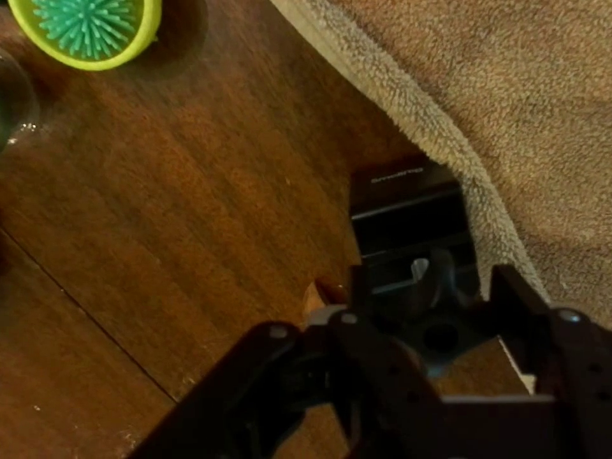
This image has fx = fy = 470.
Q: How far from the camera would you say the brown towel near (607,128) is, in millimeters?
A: Around 218 millimeters.
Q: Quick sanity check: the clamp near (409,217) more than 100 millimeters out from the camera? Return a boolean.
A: true
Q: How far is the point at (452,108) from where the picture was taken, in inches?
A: Its depth is about 8.8 inches.
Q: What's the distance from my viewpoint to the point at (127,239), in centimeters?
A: Depth: 27.4 centimeters.
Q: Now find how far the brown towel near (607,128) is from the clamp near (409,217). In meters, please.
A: I'd say 0.125 meters.
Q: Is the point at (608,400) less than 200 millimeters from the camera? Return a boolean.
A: true
